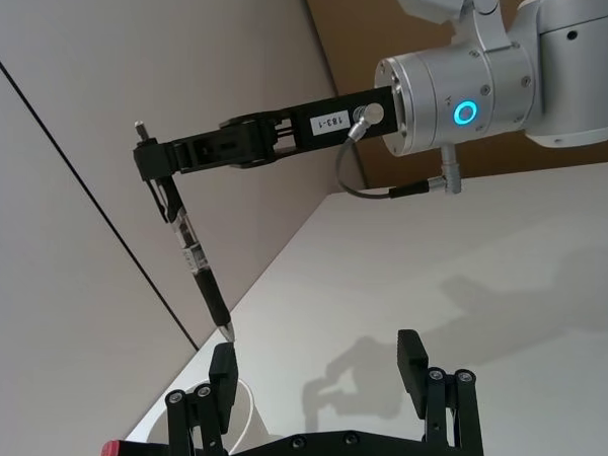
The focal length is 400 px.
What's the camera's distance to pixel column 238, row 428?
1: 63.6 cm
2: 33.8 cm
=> 2
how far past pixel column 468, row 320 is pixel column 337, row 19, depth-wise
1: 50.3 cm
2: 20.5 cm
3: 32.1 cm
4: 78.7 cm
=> 3
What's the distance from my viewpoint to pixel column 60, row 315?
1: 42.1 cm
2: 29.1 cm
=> 1
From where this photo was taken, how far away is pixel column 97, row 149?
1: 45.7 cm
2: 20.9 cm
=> 1
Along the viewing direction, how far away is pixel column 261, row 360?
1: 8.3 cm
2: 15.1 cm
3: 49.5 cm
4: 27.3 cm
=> 3
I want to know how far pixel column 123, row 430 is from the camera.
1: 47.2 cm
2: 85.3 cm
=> 1
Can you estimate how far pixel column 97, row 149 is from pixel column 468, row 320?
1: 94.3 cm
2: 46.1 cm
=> 2
